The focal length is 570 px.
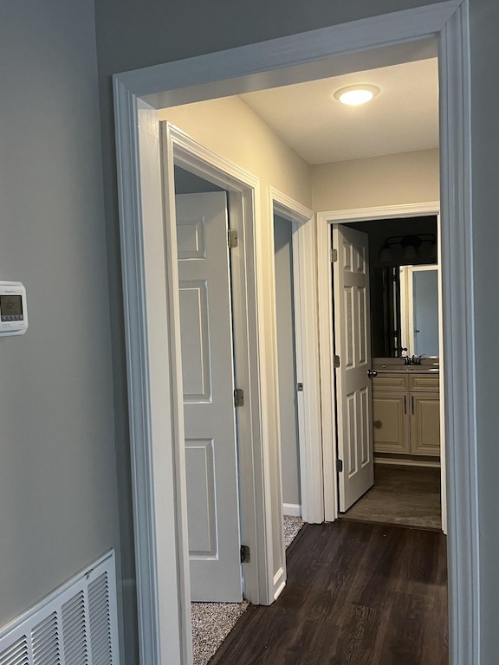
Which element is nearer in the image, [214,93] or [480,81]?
[480,81]

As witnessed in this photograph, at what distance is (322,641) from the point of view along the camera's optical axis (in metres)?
2.56

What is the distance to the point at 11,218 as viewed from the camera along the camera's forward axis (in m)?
1.29

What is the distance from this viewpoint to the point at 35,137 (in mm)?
1364

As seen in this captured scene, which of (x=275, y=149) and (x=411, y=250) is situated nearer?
(x=275, y=149)

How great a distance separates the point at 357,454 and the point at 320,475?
0.48 m

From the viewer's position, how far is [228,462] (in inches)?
110

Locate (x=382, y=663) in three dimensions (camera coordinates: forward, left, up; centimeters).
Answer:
(239, -56, -139)

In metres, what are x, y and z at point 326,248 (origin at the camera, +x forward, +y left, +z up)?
(3.89, -0.52, 0.57)

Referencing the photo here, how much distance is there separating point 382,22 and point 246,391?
183 cm

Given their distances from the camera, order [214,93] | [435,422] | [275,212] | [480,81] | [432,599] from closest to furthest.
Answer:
1. [480,81]
2. [214,93]
3. [432,599]
4. [275,212]
5. [435,422]

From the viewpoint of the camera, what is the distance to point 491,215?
4.14 ft

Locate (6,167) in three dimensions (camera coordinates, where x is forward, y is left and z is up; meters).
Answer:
(1.27, 0.55, 0.37)

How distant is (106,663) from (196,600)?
56.9 inches

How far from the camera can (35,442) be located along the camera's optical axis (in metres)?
1.34

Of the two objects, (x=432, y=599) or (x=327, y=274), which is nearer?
(x=432, y=599)

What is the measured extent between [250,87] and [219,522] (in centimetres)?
207

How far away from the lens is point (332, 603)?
2894 millimetres

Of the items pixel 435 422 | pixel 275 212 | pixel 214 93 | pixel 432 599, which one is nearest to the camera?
pixel 214 93

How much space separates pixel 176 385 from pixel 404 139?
7.46ft

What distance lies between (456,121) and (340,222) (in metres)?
2.63

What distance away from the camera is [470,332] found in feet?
4.20

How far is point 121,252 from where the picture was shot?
5.27ft
